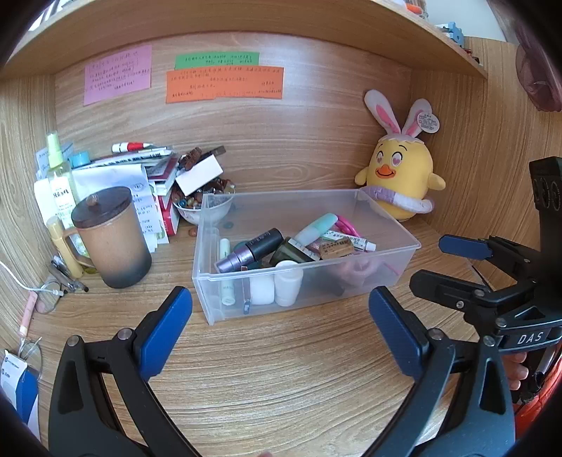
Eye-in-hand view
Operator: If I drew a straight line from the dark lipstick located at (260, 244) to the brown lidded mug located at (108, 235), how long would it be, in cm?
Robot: 18.0 centimetres
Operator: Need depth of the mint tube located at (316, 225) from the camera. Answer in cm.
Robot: 27.7 centimetres
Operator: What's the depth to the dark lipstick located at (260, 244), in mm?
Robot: 249 millimetres
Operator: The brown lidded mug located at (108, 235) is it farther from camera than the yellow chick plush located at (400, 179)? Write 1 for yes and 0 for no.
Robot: 0
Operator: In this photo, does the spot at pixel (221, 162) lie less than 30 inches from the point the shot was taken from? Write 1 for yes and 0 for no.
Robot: 1
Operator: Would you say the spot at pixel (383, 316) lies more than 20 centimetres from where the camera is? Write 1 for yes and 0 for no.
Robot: 0
